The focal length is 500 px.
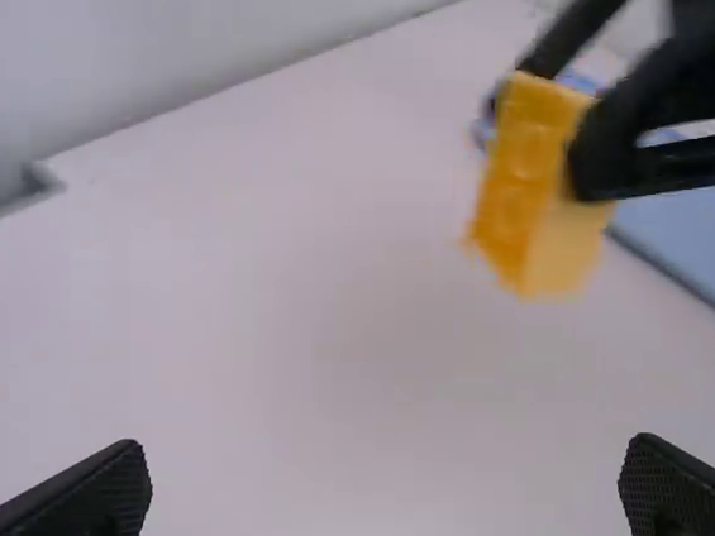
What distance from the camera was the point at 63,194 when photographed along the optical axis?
13.03 inches

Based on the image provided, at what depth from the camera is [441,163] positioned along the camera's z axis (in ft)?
1.51

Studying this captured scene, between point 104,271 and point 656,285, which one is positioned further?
point 656,285

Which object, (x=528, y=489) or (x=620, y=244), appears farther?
(x=620, y=244)

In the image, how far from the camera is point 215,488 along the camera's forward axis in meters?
0.24

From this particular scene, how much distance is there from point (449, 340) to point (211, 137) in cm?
24.5

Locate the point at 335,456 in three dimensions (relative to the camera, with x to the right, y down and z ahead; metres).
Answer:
(-0.012, 0.102, 0.264)

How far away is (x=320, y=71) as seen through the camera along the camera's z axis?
50.8 cm

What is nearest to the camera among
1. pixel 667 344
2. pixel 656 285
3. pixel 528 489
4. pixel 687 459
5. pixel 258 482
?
pixel 687 459

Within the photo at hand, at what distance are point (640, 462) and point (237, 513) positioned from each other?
0.668ft

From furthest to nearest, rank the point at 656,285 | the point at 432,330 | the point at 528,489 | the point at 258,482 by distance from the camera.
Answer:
the point at 656,285 > the point at 432,330 > the point at 528,489 > the point at 258,482

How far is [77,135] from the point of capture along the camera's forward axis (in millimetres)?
387

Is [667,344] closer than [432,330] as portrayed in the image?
No

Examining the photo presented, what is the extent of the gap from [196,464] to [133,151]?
9.36 inches

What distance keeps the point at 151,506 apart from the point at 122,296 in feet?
0.40

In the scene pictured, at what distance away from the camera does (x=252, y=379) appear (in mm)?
280

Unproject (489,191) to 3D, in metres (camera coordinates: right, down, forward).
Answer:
(0.032, -0.018, 0.118)

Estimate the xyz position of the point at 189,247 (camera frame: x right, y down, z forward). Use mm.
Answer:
(-109, -13, 328)

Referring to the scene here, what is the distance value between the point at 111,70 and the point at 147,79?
32 millimetres

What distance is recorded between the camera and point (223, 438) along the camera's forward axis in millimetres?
256

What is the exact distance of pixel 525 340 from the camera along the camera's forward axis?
13.80 inches

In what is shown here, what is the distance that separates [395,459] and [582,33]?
8.84 inches

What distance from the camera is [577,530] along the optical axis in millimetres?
269
